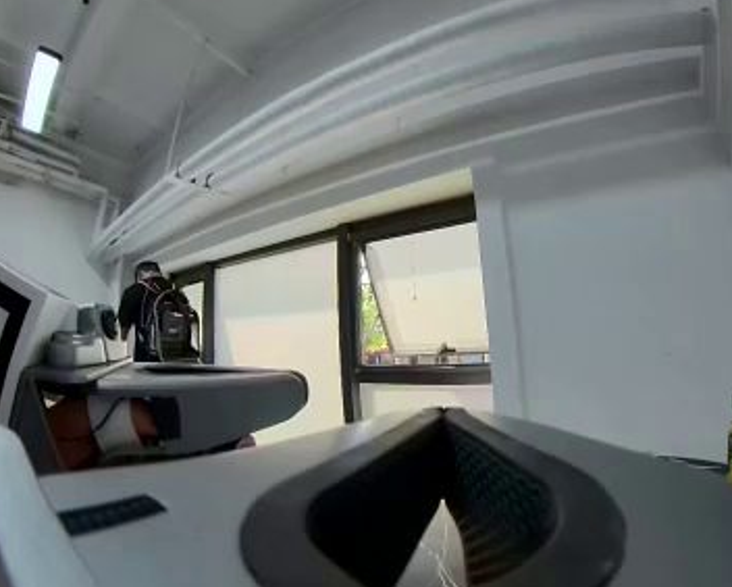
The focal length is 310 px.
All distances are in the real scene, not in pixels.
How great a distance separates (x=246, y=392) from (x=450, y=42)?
1.083 m

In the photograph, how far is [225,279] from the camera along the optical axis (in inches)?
112.22

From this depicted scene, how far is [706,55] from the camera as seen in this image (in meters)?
0.497

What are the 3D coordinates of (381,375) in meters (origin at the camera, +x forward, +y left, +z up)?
(1.755, -0.077, -0.457)

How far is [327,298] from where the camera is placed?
2.079 m

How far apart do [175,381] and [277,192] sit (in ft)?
6.564

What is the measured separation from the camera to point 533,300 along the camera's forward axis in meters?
1.060

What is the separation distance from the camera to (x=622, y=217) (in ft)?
2.788

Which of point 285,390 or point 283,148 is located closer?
point 285,390

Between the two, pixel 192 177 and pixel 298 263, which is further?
pixel 298 263

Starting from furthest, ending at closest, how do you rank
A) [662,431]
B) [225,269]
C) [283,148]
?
[225,269] > [283,148] > [662,431]

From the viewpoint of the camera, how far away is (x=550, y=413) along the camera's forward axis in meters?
0.997

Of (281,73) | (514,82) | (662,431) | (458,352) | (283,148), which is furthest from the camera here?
(281,73)

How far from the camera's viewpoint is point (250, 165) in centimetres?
164.3

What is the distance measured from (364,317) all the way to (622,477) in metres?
1.920

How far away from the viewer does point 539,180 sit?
105.1cm

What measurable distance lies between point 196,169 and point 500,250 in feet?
5.409

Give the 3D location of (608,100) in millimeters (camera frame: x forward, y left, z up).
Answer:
(864, -930, 774)

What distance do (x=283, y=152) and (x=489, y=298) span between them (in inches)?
47.03

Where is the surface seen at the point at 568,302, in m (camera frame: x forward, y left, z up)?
(0.973, -0.718, -0.048)

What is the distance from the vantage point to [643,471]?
5.2cm

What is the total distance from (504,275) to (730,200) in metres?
0.912

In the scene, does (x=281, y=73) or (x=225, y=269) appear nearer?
(x=281, y=73)
